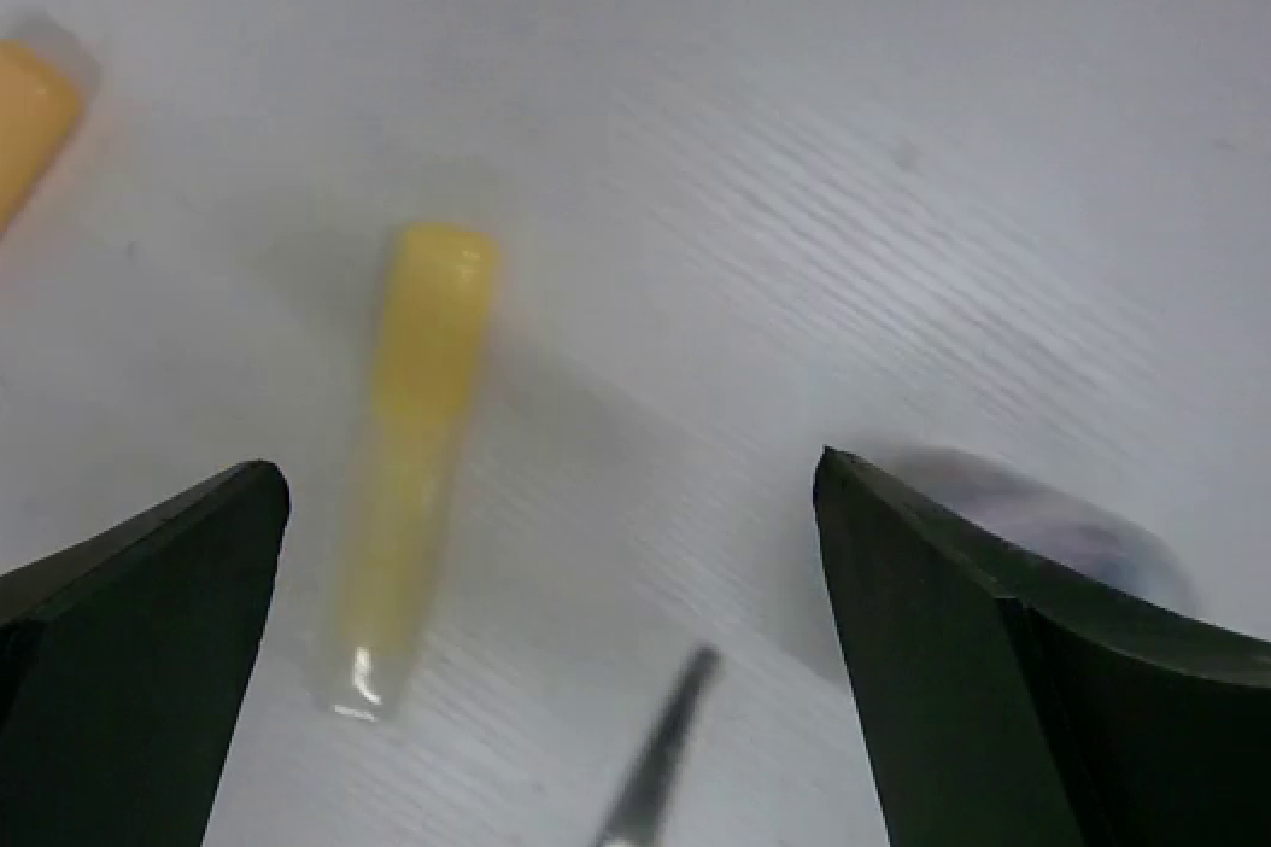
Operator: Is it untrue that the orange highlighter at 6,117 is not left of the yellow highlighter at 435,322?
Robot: yes
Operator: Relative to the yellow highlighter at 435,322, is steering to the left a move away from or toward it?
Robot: toward
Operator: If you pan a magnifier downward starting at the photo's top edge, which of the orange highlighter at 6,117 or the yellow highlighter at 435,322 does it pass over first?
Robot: the orange highlighter
